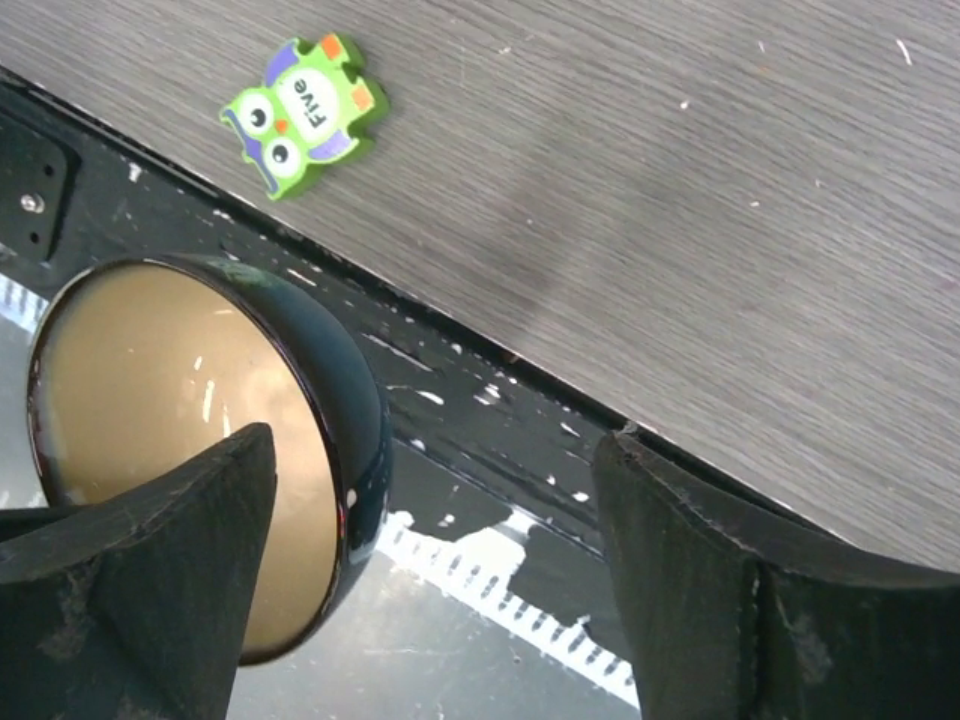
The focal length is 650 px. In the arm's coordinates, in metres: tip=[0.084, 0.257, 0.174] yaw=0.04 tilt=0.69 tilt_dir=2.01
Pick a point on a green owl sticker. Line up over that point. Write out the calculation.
Green owl sticker: pixel (296, 117)
Where the gripper would land: (546, 324)
Gap right in the image ≈ -0.112 m
Gap up in the image ≈ 0.092 m
Image right, in the arm's axes = (cos(yaw), sin(yaw)) = (cos(0.04), sin(0.04)) = (0.999, 0.040)
Image up, in the arm's axes = (-sin(yaw), cos(yaw)) = (-0.040, 0.999)
Move = gap right × image right + gap up × image up = -0.112 × (0.999, 0.040) + 0.092 × (-0.040, 0.999) = (-0.116, 0.087) m
Goal = tip + move = (0.084, 0.257) + (-0.116, 0.087) = (-0.032, 0.344) m
Distance to move = √((-0.116)² + 0.087²) = 0.145 m
Already lined up (within 0.02 m)? 0.145 ≥ 0.02, so no
